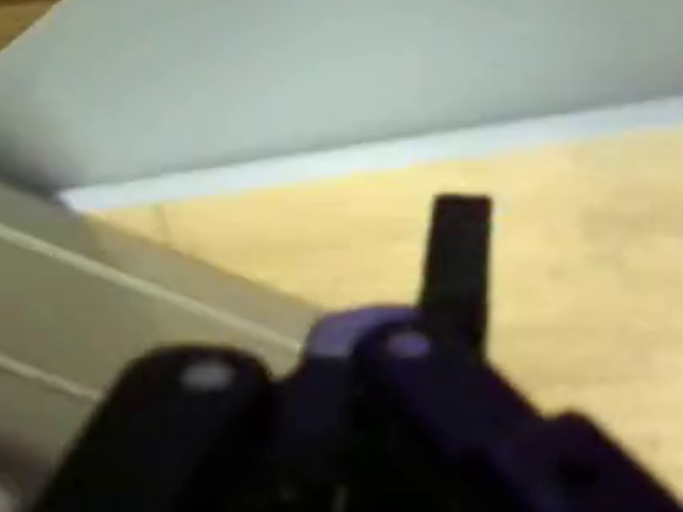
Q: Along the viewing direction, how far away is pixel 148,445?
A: It's 0.108 meters away.
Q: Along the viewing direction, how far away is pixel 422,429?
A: It's 0.109 meters away.
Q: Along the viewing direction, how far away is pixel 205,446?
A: It's 0.108 meters away.
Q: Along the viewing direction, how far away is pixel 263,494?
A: It's 0.116 meters away.
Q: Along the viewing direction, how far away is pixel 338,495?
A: It's 0.120 meters away.
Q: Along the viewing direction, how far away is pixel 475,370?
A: It's 0.118 meters away.
